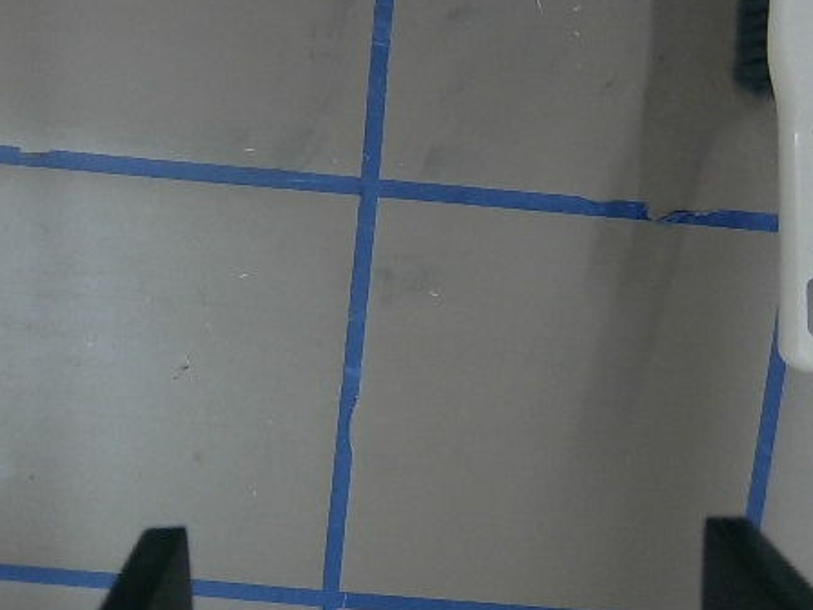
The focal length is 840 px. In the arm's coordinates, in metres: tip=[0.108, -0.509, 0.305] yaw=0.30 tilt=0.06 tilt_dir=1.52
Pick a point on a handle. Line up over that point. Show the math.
Handle: pixel (806, 322)
Where the gripper would land: (393, 316)
Error right in the image ≈ 0.184 m
Error up in the image ≈ 0.006 m
Image right, in the arm's axes = (cos(yaw), sin(yaw)) = (cos(0.30), sin(0.30)) = (0.955, 0.296)
Image up, in the arm's axes = (-sin(yaw), cos(yaw)) = (-0.296, 0.955)
Move = error right × image right + error up × image up = 0.184 × (0.955, 0.296) + 0.006 × (-0.296, 0.955) = (0.174, 0.060) m
Goal = tip + move = (0.108, -0.509) + (0.174, 0.060) = (0.282, -0.449) m
Distance to move = √(0.174² + 0.060²) = 0.184 m
Lined up before moving (within 0.02 m)? 0.184 ≥ 0.02, so no
